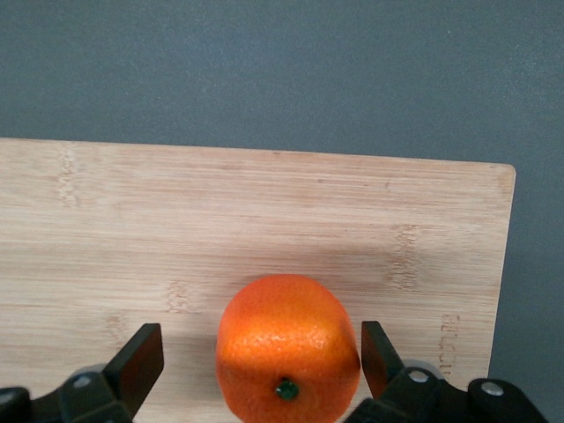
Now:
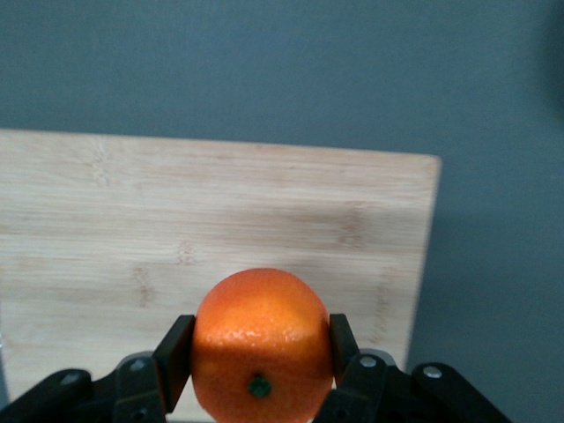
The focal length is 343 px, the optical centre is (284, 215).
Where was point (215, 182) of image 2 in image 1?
[218, 201]
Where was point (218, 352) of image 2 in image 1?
moved
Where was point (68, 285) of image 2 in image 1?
[18, 341]
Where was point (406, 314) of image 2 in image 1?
hidden
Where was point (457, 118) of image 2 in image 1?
[532, 117]
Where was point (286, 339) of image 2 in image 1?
moved
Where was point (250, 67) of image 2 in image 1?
[265, 56]
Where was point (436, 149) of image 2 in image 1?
[506, 157]
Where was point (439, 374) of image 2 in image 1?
on the gripper
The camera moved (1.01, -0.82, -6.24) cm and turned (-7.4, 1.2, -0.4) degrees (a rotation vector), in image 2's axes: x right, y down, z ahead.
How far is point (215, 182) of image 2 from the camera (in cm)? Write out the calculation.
In image 1: (218, 201)
Lens distortion: small
With the camera's turn undone = (218, 201) rotated by (7.4, -1.2, 0.4) degrees = (210, 155)
Disparity in y = 155 − 182 = -27 px
Pixels from centre = 155 − 215 = -60 px
Depth = (focal length × move down − pixels from centre × move ahead) / disparity = (343 × (-0.82) − (-60) × (-6.24)) / (-27) = (-281.26 − 374.4) / (-27) = -655.66 / (-27) = 24.3 cm
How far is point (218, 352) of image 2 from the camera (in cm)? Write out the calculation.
In image 1: it moved, so can't triangulate
Estimated depth ≈ 13.5 cm
